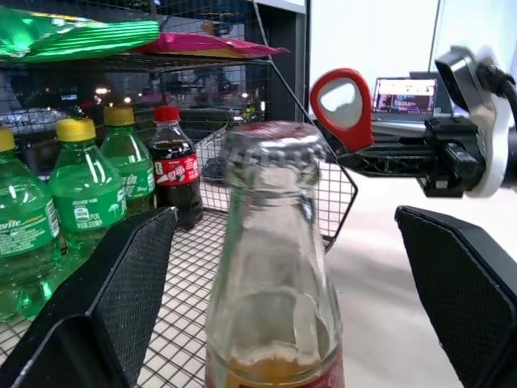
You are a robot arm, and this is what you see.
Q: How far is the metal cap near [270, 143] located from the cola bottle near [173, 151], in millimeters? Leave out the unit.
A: 343
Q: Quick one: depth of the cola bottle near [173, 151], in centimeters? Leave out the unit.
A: 41.2
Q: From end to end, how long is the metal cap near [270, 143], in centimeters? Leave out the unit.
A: 3.0
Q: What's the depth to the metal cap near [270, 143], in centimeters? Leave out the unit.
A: 9.2
